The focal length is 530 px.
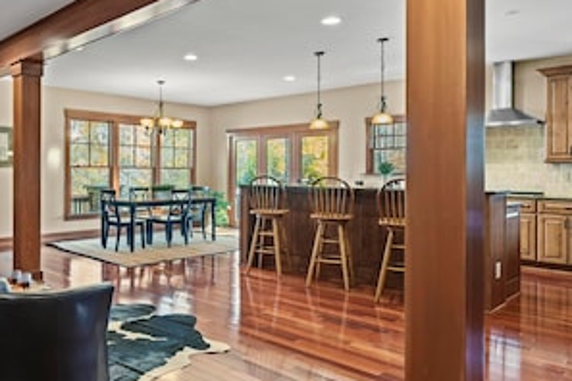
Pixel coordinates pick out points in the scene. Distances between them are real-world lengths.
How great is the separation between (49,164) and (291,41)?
5229 mm

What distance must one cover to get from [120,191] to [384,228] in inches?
243

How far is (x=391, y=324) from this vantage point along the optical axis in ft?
14.9

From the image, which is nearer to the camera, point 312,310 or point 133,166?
point 312,310

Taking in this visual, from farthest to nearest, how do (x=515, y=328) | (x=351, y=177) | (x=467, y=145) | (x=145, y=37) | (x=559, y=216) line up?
(x=351, y=177)
(x=559, y=216)
(x=145, y=37)
(x=515, y=328)
(x=467, y=145)

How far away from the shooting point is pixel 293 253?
21.7 feet

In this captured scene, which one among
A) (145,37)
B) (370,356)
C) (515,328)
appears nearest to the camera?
(370,356)

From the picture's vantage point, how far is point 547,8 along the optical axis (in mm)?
5461

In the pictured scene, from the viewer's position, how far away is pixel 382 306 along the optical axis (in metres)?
5.12

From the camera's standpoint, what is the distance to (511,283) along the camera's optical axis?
5781 millimetres

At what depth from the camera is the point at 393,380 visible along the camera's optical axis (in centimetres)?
336

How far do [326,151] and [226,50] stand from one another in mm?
3929

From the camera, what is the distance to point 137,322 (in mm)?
4133

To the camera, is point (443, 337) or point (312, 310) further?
point (312, 310)

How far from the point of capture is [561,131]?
24.7 ft

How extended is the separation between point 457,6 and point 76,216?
337 inches

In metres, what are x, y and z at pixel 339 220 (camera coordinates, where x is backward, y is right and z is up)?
(-5.87, 0.51, -0.32)

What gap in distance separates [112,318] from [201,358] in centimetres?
111

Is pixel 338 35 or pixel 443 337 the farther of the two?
pixel 338 35

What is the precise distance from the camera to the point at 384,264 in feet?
17.7

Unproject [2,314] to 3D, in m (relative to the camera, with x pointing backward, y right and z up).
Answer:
(-2.21, -1.28, -0.57)

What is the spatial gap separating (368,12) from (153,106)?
657 cm

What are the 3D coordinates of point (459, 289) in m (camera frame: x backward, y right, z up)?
(-2.32, 0.66, -0.40)
